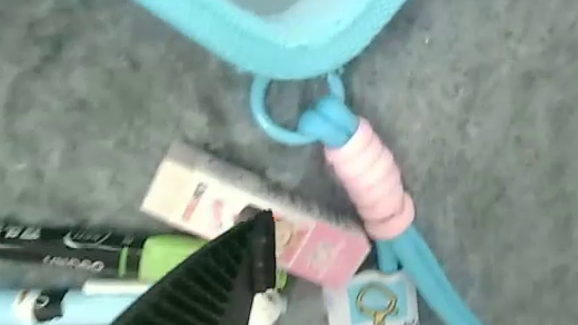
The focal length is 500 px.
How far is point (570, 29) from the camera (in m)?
0.147
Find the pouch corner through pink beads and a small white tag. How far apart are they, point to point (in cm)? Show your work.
Pouch corner through pink beads: pixel (369, 173), depth ≈ 14.1 cm
Small white tag: pixel (374, 311), depth ≈ 16.7 cm
Gap in the image plane ≈ 4.7 cm
Depth gap = 16.7 - 14.1 = 2.6 cm
Straight-line distance = √(gap in the image plane² + depth gap²) = √(4.7² + 2.6²) = 5.4 cm
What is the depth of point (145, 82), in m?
0.134
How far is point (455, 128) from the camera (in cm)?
15.4
